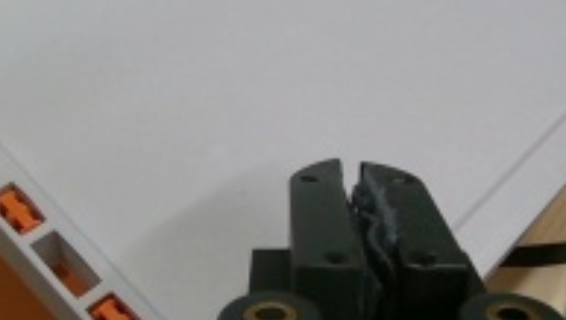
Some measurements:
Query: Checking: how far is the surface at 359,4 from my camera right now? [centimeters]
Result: 15.4 cm.
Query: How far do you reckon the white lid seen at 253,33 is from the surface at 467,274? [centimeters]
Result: 8.3 cm.
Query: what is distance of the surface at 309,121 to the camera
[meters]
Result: 0.129 m.
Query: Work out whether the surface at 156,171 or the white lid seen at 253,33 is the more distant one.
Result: The white lid seen at 253,33.
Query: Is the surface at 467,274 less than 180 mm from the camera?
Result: Yes.
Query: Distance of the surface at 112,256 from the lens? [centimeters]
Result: 10.4 cm.
